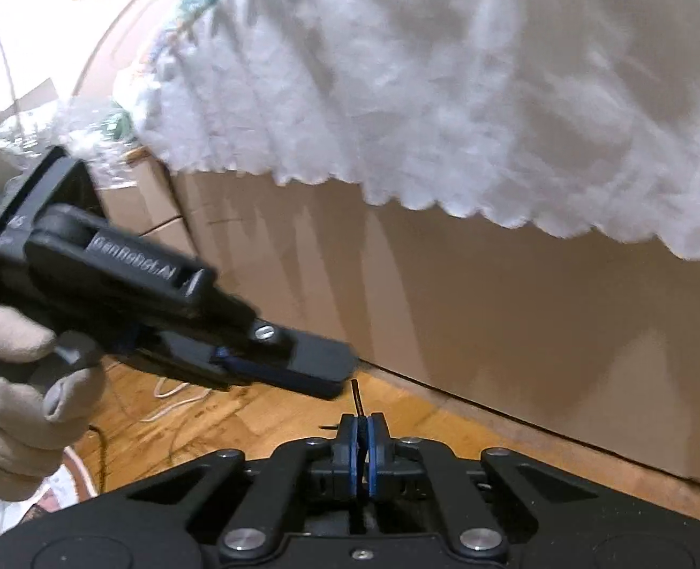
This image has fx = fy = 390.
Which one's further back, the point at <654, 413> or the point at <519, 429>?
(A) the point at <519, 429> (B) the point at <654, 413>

A

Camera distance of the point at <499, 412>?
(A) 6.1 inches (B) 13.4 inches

B

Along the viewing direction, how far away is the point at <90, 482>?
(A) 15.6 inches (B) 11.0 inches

A

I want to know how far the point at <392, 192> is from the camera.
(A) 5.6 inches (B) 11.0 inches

B

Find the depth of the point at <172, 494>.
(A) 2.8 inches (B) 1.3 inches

A

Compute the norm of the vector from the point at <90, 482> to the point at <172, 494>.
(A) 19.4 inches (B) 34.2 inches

A

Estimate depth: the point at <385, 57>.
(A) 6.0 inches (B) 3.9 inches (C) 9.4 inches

C

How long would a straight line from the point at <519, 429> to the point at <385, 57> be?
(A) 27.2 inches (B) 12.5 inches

B

